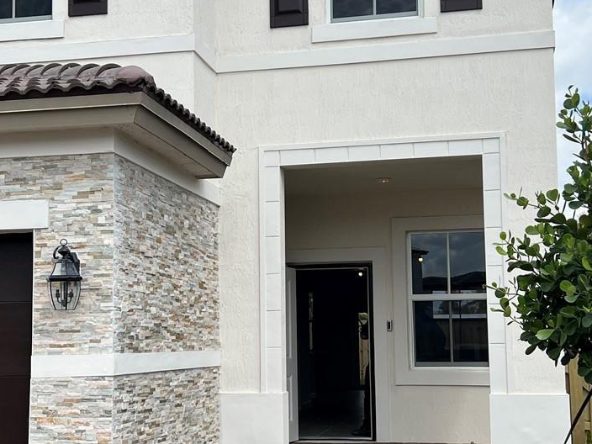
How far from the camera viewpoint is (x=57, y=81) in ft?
23.4

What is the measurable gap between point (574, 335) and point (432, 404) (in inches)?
205

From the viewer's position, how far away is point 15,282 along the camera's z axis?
769cm

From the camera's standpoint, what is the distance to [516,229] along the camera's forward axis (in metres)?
9.65

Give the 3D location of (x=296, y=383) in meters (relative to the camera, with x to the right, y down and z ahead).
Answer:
(0.00, 2.12, 12.12)

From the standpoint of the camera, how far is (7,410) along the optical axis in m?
7.56

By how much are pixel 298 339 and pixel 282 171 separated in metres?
2.90

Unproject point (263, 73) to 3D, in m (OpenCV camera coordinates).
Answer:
(-0.37, -1.65, 10.43)

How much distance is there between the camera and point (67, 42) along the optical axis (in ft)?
33.3

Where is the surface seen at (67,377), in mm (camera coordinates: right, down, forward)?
(-1783, 1218, 7175)

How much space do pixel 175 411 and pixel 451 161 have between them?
406 cm

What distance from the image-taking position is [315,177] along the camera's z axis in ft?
36.3

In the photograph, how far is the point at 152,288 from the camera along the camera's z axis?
8040 millimetres

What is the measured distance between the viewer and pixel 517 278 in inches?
281

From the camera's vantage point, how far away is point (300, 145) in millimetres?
10220

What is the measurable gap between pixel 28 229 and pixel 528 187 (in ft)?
16.9

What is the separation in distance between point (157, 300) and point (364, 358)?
469 centimetres
